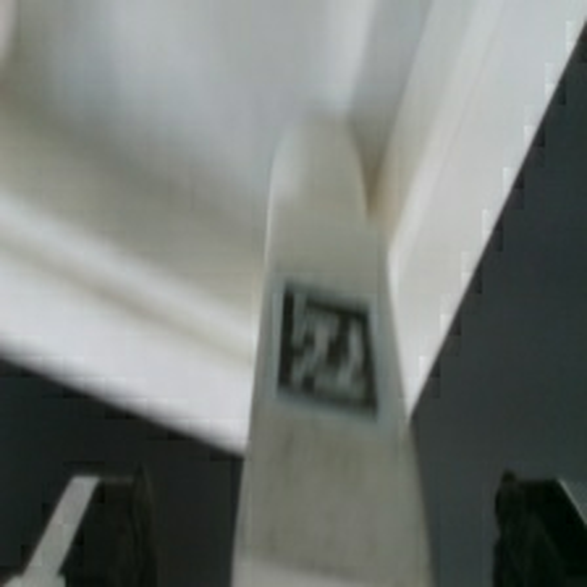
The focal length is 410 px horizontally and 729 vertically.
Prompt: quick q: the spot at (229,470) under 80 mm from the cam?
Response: No

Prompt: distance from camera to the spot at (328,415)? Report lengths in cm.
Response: 7.8 cm

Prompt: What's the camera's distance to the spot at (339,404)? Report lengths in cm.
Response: 8.0 cm

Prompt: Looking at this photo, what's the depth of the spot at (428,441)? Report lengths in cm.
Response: 19.8 cm

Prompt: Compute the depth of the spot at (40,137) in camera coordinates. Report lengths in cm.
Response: 13.4 cm

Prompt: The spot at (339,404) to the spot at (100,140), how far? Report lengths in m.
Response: 0.101 m

